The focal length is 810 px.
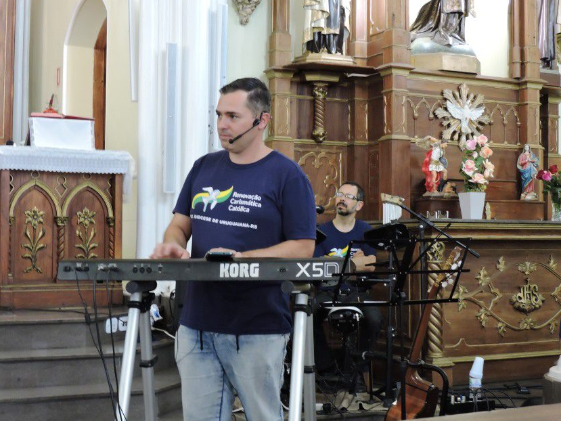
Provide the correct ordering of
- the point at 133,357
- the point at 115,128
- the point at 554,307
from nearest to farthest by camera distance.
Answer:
the point at 133,357, the point at 554,307, the point at 115,128

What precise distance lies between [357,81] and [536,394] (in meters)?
3.15

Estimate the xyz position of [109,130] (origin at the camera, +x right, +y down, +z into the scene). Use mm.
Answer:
(-1694, -794, 8043)

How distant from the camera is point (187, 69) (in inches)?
235

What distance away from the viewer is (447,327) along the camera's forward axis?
229 inches

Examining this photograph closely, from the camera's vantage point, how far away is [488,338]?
6.00 metres

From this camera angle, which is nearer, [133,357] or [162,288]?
[133,357]

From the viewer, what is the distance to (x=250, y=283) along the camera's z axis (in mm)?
2671

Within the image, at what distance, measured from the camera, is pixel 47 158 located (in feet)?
17.6

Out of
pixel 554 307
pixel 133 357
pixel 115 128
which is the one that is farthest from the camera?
pixel 115 128

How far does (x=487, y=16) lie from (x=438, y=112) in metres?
1.59

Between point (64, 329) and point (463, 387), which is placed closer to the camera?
point (64, 329)

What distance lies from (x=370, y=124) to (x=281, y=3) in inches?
52.2

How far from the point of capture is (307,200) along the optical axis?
2.74 m

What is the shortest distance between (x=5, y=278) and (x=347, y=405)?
2.33 meters

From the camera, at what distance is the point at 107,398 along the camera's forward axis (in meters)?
4.27

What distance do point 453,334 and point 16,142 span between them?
6170 mm

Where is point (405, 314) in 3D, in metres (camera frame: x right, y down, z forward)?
(0.91, 0.75, 5.88)

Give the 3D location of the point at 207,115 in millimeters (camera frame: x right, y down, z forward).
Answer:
(-540, -703, 5999)

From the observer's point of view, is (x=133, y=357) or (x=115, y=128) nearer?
(x=133, y=357)

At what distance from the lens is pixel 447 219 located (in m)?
5.57

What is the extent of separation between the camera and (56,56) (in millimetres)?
9839

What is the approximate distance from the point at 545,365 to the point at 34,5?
7870 millimetres
